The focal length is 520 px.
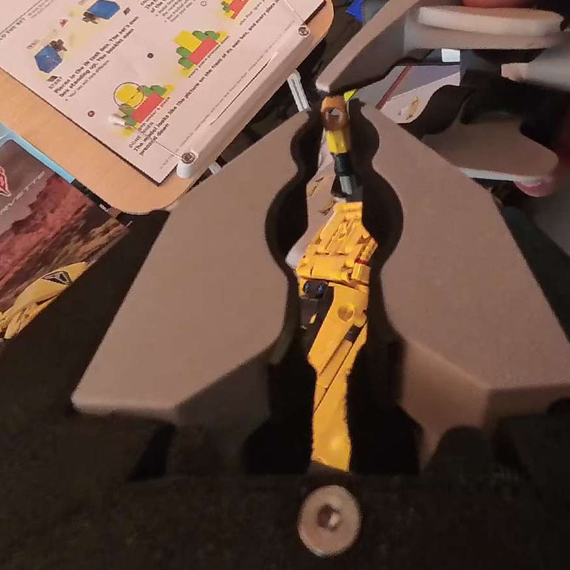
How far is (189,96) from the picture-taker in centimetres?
52.4

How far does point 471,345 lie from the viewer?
2.85 inches

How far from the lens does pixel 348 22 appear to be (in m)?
3.965

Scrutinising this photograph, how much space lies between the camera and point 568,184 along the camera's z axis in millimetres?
274

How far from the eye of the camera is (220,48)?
20.93 inches

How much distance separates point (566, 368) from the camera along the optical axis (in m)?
0.069
